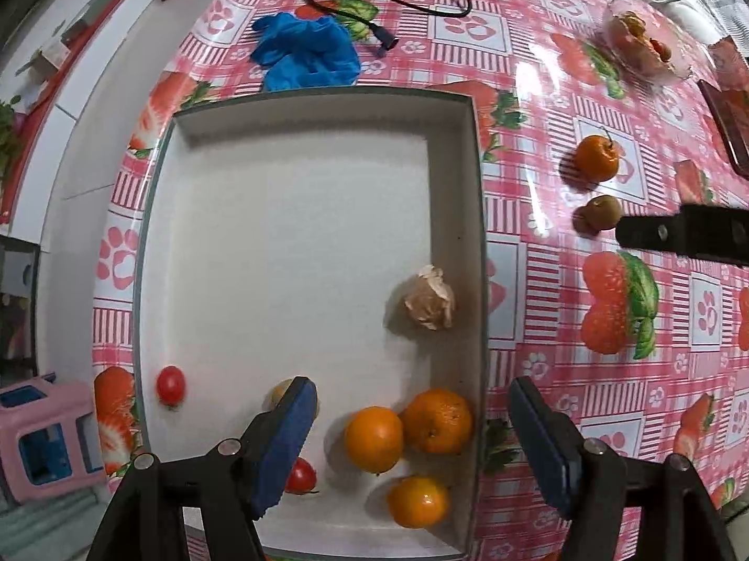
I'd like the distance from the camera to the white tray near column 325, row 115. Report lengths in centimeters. 18.4 centimeters
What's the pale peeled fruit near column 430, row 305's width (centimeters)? 2.6 centimeters
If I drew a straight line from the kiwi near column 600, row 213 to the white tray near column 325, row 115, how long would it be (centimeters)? 19.7 centimeters
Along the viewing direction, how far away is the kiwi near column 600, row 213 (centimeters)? 18.8 centimeters
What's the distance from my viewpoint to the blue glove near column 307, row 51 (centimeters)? 18.4 centimeters
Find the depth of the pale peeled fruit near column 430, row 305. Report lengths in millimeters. 166 millimeters
